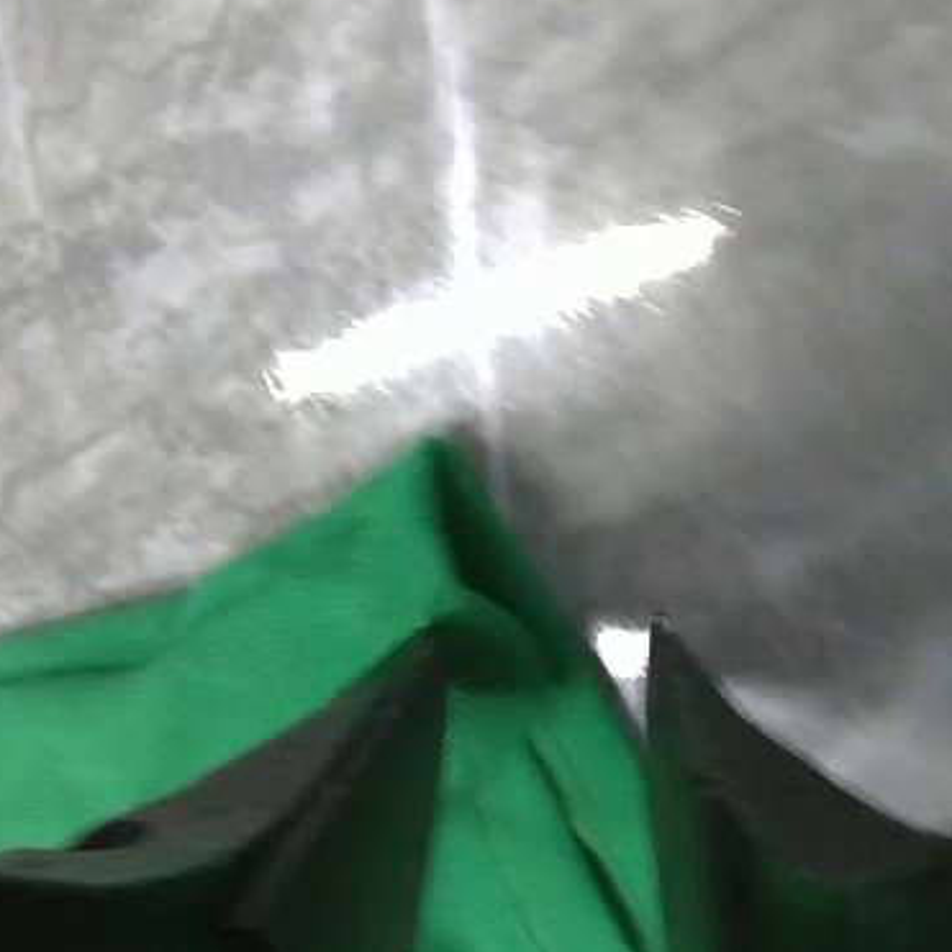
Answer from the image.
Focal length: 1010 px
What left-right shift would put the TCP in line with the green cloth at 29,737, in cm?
left 10.7 centimetres
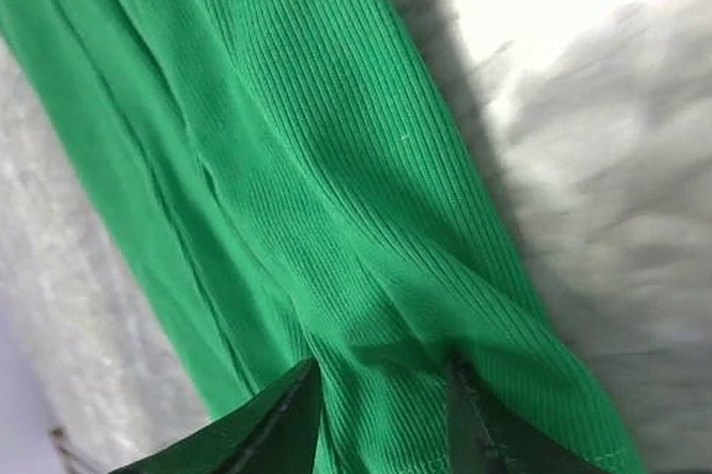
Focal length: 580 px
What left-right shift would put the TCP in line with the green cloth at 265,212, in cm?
left 3.3 centimetres
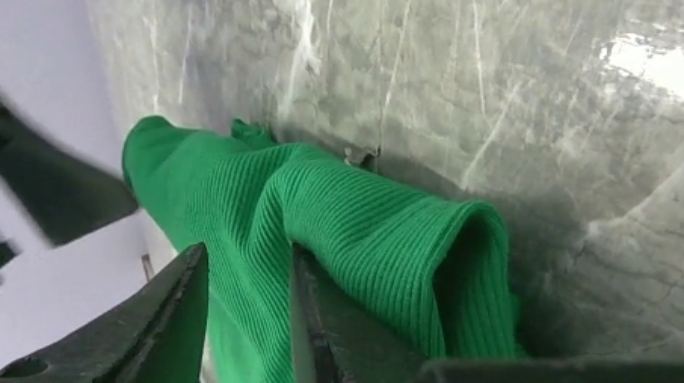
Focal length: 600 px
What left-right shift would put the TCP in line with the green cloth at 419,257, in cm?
right 3.2 centimetres
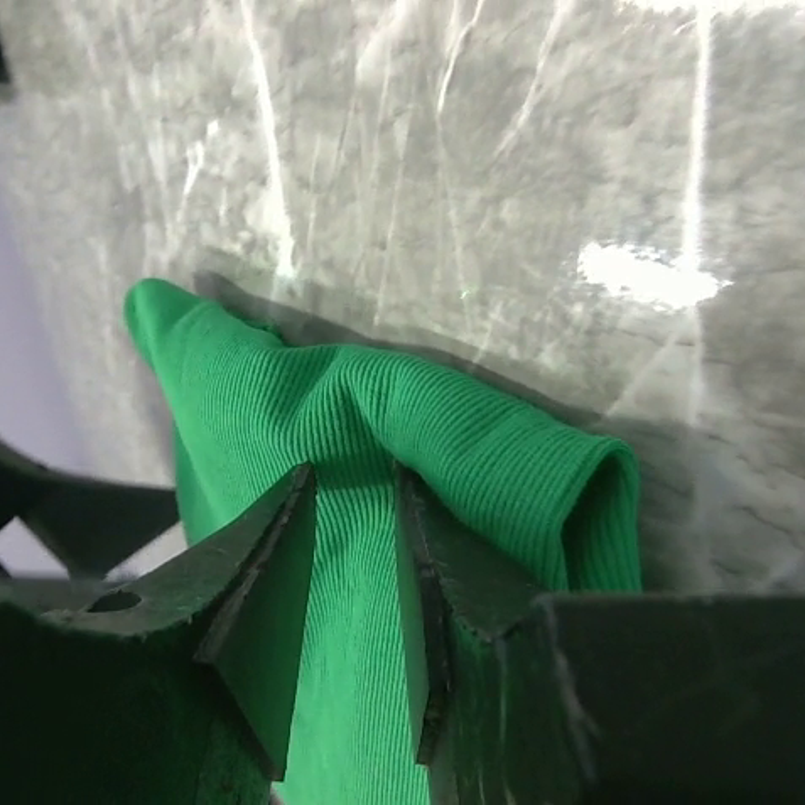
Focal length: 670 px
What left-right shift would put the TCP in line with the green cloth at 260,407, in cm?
left 2.2 centimetres
